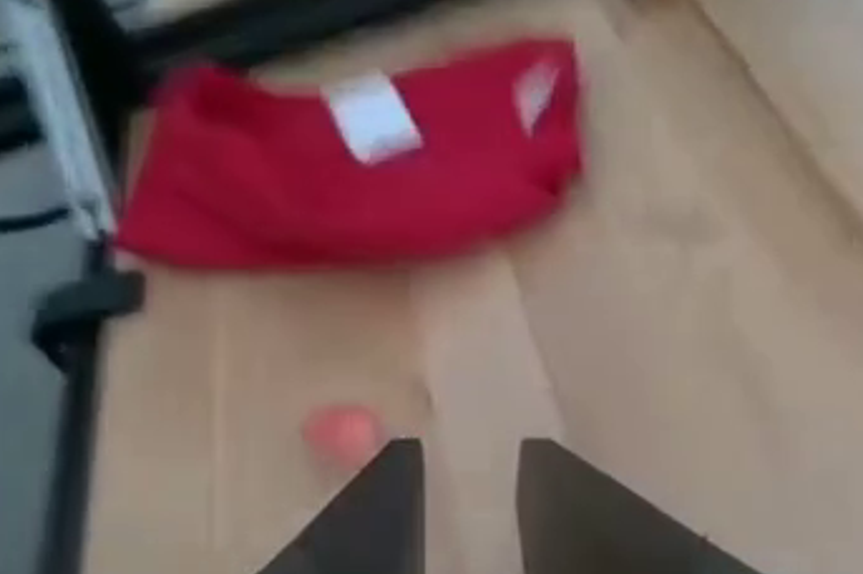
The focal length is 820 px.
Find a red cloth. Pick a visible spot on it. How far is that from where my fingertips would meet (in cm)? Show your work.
Where the fingertips would meet: at (482, 463), depth: about 10.9 cm
Red cloth: at (255, 197), depth: about 35.3 cm
Ahead = object depth - fingertip depth = 35.3 - 10.9 = 24.4 cm
Right of the fingertips: about -7.4 cm
Down from the fingertips: about -7.3 cm
Total distance = sqrt(ahead^2 + right^2 + down^2) = sqrt(24.4^2 + (-7.4)^2 + (-7.3)^2) = 26.5 cm
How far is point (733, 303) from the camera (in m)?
0.32
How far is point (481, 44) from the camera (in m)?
0.47
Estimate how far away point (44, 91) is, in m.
0.44
